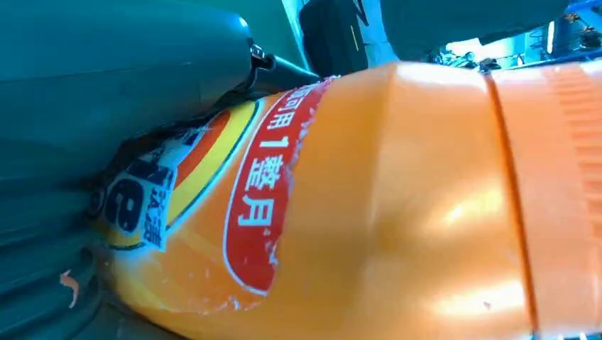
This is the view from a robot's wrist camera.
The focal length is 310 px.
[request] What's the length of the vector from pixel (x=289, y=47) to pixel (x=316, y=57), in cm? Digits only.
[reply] 11.7
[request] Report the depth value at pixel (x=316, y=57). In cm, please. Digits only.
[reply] 83.1
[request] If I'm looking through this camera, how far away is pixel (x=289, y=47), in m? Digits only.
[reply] 0.737
